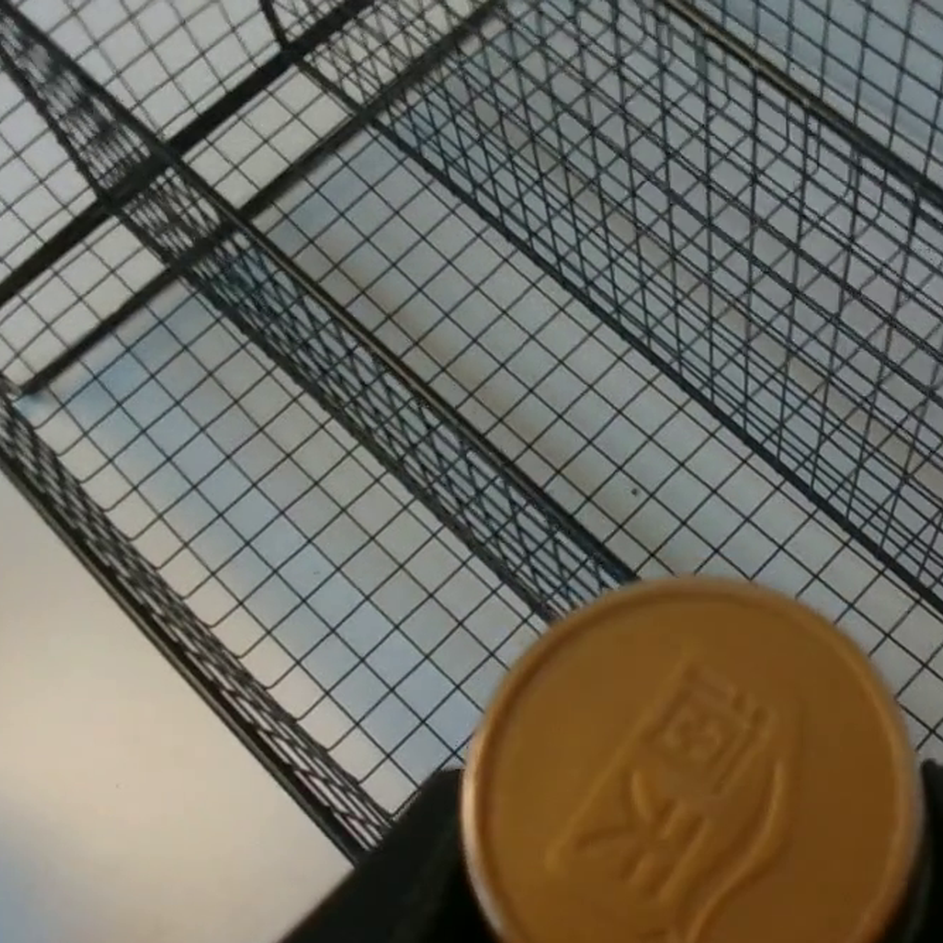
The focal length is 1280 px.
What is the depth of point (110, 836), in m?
0.40
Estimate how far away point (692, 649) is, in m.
0.10
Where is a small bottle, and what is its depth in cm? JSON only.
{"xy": [696, 803], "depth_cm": 9.1}
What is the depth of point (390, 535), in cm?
43.4
